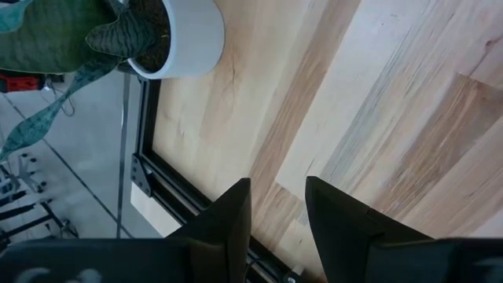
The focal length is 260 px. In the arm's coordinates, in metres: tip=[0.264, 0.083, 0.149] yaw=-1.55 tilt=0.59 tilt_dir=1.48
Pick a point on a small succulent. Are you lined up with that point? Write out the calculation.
Small succulent: at (65, 35)
Going straight down, the gripper lands at: (361, 123)
Error right in the image ≈ -0.169 m
Error up in the image ≈ 0.074 m
Image right, in the arm's axes = (cos(yaw), sin(yaw)) = (cos(-1.55), sin(-1.55)) = (0.021, -1.000)
Image up, in the arm's axes = (-sin(yaw), cos(yaw)) = (1.000, 0.021)
Move = error right × image right + error up × image up = -0.169 × (0.021, -1.000) + 0.074 × (1.000, 0.021) = (0.070, 0.171) m
Goal = tip + move = (0.264, 0.083) + (0.070, 0.171) = (0.334, 0.254) m
Distance to move = √(0.070² + 0.171²) = 0.185 m
Lined up (within 0.02 m)? 0.185 ≥ 0.02, so no
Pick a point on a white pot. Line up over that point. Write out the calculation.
White pot: at (196, 20)
Going straight down, the gripper lands at: (361, 123)
Error right in the image ≈ -0.162 m
Error up in the image ≈ 0.098 m
Image right, in the arm's axes = (cos(yaw), sin(yaw)) = (cos(-1.55), sin(-1.55)) = (0.021, -1.000)
Image up, in the arm's axes = (-sin(yaw), cos(yaw)) = (1.000, 0.021)
Move = error right × image right + error up × image up = -0.162 × (0.021, -1.000) + 0.098 × (1.000, 0.021) = (0.095, 0.164) m
Goal = tip + move = (0.264, 0.083) + (0.095, 0.164) = (0.359, 0.247) m
Distance to move = √(0.095² + 0.164²) = 0.190 m
Already lined up (within 0.02 m)? 0.190 ≥ 0.02, so no
